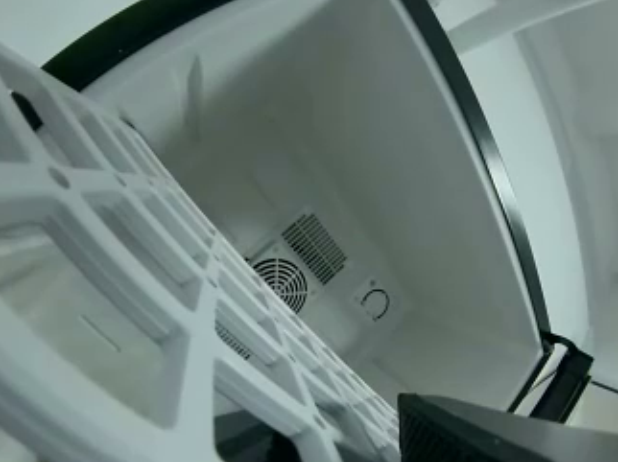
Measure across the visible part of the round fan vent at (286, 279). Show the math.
Physical size ≈ 6.7 cm
Opposite edges: (266, 259), (305, 298)
Size in the image = √((305 − 266)² + (298 − 259)²) = 55 px
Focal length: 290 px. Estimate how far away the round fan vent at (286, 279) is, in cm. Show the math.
Depth = focal length × physical size / size in the image = 290 × 6.7 / 55 = 35.3 cm
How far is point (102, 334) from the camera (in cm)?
25.1
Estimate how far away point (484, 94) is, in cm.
95.5
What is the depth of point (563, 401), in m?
0.237
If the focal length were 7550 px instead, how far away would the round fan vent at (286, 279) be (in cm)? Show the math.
Depth = focal length × physical size / size in the image = 7550 × 6.7 / 55 = 919.7 cm
